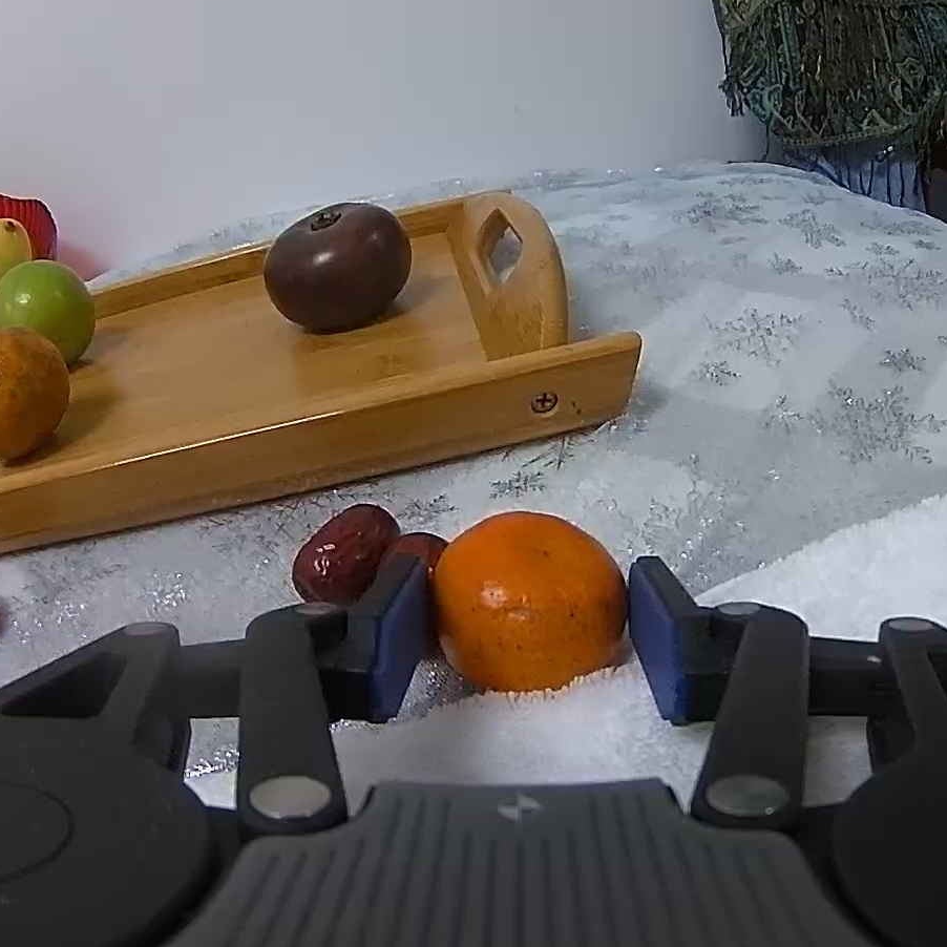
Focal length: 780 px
### What depth does the camera see the dark purple fruit at x=335, y=266 at, in centimetres? A rough figure will do.
Somewhere near 32 cm.

### What's the grasp width for the dark purple fruit at x=335, y=266, in centimetres? A rough figure will do.
About 7 cm, judging by the image.

